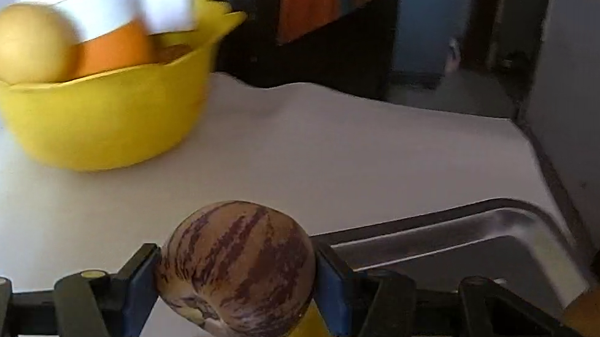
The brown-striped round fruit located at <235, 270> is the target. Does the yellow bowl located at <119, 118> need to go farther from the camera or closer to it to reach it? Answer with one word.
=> Closer
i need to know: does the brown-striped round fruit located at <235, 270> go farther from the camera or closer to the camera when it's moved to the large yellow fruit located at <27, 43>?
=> Farther
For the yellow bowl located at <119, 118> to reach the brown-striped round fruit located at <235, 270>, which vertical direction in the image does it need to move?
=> Down
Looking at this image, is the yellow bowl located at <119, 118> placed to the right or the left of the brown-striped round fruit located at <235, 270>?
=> Left
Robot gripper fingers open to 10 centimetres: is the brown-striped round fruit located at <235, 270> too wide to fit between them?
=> No
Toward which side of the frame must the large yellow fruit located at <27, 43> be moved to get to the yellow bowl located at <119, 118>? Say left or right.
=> Right
